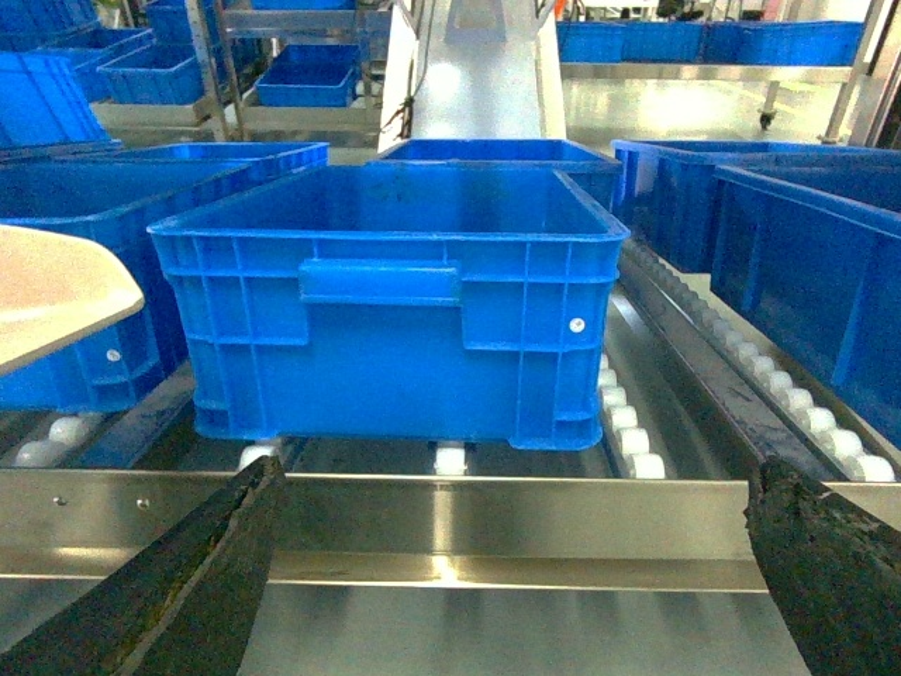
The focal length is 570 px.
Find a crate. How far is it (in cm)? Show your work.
Position in the image: (404, 302)
Edge pixels: (177, 296), (604, 312)
Apparent size = √((604 − 177)² + (312 − 296)²) = 427 px
Actual size ≈ 29.2 cm
Depth = focal length × actual size ÷ apparent size = 570 × 29.2 ÷ 427 = 39.0 cm
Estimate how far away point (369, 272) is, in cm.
35.4
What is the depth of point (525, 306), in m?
0.371
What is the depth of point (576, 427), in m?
0.421
